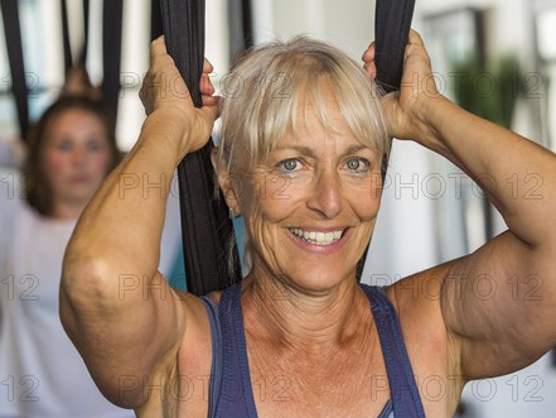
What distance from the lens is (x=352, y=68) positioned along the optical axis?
163cm

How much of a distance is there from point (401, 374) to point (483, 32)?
3.33 m

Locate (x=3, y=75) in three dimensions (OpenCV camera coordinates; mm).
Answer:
(-1371, -667, 5780)

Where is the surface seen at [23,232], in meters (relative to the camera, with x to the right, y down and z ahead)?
(-0.65, 0.06, 2.97)

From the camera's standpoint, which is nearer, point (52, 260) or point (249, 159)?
point (249, 159)

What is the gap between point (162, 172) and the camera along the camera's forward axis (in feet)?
4.89

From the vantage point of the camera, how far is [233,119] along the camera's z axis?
1.64 m

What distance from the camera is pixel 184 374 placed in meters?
1.56

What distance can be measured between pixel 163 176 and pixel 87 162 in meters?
1.61

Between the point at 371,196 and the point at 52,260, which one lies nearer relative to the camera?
the point at 371,196

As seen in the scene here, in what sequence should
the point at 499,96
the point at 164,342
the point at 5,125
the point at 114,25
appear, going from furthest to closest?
1. the point at 5,125
2. the point at 499,96
3. the point at 114,25
4. the point at 164,342

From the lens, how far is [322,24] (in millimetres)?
5330

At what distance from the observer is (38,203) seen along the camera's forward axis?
303 centimetres

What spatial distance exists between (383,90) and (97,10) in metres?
2.01

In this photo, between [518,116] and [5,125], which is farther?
[5,125]

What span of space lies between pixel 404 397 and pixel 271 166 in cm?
36

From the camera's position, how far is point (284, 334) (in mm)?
1666

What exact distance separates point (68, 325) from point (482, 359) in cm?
60

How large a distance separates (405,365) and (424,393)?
1.8 inches

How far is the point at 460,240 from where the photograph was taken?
198 inches

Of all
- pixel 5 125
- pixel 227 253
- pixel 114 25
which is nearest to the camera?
pixel 227 253

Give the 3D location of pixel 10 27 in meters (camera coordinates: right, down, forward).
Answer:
(-0.61, -0.41, 2.64)

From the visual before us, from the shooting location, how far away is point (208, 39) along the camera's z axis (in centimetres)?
546
